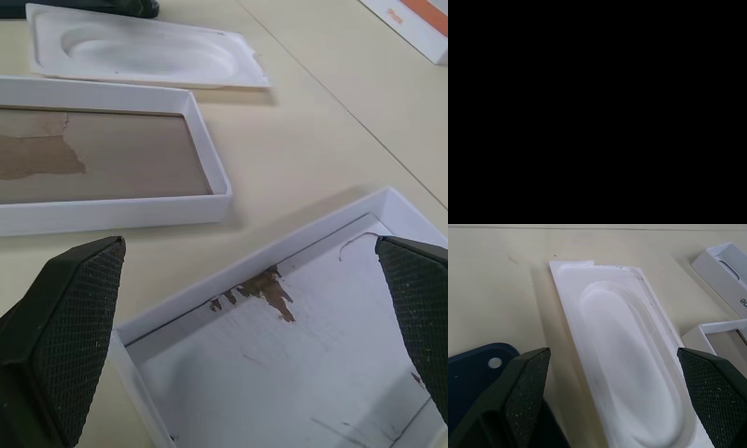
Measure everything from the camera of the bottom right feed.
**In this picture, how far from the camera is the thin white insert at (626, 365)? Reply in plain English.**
It's 14.4 cm away.

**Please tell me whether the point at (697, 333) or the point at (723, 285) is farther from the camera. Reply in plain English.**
My answer is the point at (723, 285).

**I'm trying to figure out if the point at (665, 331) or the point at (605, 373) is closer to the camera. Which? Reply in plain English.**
Closer: the point at (605, 373)

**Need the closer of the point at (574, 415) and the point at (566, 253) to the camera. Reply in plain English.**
The point at (574, 415) is in front.

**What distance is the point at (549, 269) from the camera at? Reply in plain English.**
17.2 cm, roughly.

